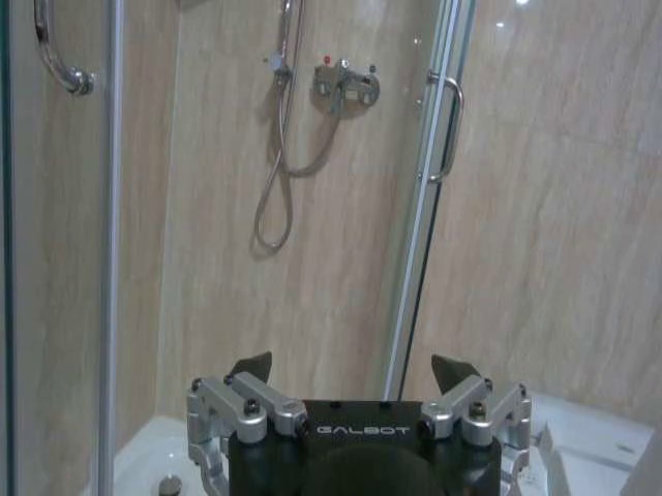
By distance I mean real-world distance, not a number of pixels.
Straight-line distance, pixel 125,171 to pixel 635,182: 152.1 cm.
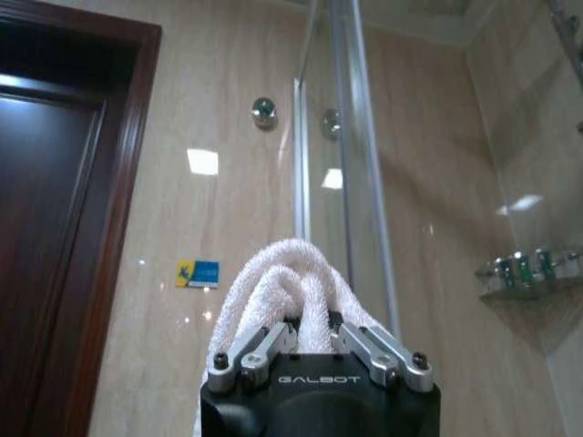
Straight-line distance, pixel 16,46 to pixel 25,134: 28.3 cm.
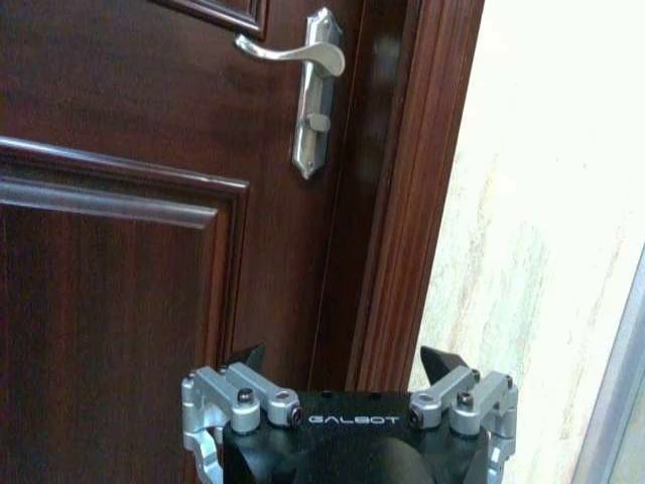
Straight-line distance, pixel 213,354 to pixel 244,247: 11.6 cm.
